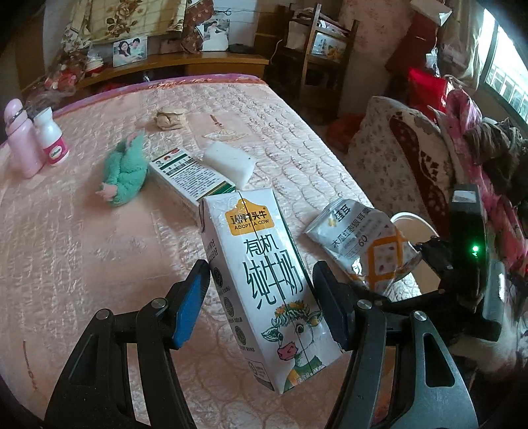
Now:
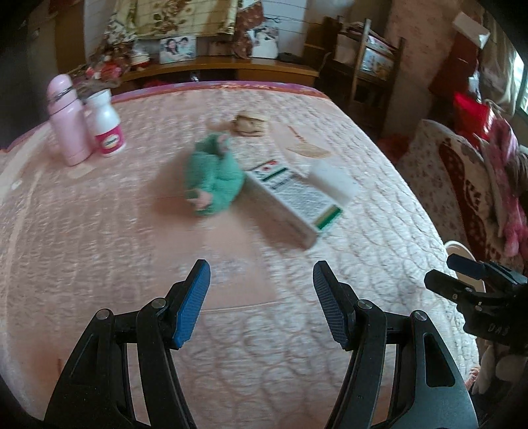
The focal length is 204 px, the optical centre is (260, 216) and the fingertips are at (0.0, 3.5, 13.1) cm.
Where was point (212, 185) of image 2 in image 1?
[117, 178]
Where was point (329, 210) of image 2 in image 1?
[218, 187]
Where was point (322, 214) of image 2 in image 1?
[209, 191]
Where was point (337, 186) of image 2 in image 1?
[229, 164]
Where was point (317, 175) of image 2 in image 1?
[209, 156]
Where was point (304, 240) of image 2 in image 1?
[194, 217]
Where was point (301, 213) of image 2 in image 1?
[188, 192]
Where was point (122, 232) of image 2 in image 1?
[61, 228]
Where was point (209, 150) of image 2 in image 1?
[121, 149]
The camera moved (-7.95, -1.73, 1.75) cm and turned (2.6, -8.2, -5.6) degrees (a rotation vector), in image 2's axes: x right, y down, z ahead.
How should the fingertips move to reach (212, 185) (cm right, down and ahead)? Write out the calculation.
Match in image 1: (117, 178)
Lens distortion: too large to triangulate
Depth by eye ≈ 18.5 cm
Right of the camera ≈ -4.6 cm
Down from the camera ≈ -2.9 cm
From the fingertips = (right, down, depth) - fingertips = (-4.6, -2.9, 18.5) - (0.0, 3.5, 13.1) = (-4.6, -6.4, 5.4) cm
If I closed now, would that point be between the fingertips? no
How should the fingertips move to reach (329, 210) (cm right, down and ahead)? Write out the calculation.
Match in image 1: (218, 187)
Lens distortion: small
With the camera's turn undone = (218, 187) rotated by (-2.6, 8.2, 5.6) degrees = (250, 194)
Disparity in x = 250 - 329 = -79 px
Pixels from centre = 250 - 260 = -10 px
Depth = (focal length · move right - pixels from centre · move ahead) / disparity = (204 · (-7.95) - (-10) · 1.75) / (-79) = (-1621.8 - (-17.5)) / (-79) = -1604.3 / (-79) = 20.3 cm
Right of the camera ≈ 7.1 cm
Down from the camera ≈ -0.6 cm
From the fingertips = (right, down, depth) - fingertips = (7.1, -0.6, 20.3) - (0.0, 3.5, 13.1) = (7.1, -4.1, 7.2) cm
If I closed now, would that point be between the fingertips? no
